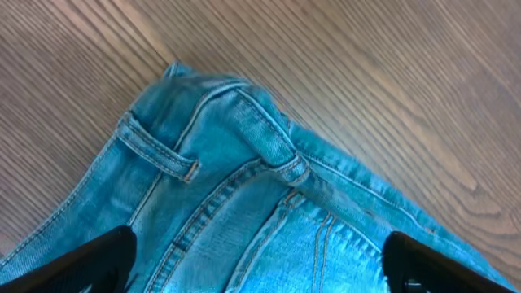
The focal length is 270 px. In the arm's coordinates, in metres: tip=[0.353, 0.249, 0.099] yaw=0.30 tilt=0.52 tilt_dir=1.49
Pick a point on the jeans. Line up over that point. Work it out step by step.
Jeans: at (259, 214)
Where the gripper would land: (231, 195)
Gap right in the image ~ 0.022 m
Gap up in the image ~ -0.015 m
Image right, in the arm's axes = (cos(yaw), sin(yaw)) = (cos(0.30), sin(0.30)) = (0.955, 0.296)
Image up, in the arm's axes = (-sin(yaw), cos(yaw)) = (-0.296, 0.955)
Move = gap right * image right + gap up * image up = 0.022 * (0.955, 0.296) + (-0.015) * (-0.296, 0.955) = (0.025, -0.008) m
Goal = tip + move = (0.353, 0.249) + (0.025, -0.008) = (0.378, 0.241) m
Distance to move = sqrt(0.025**2 + (-0.008)**2) = 0.026 m
Lined up before the move (within 0.02 m)? 0.026 >= 0.02, so no
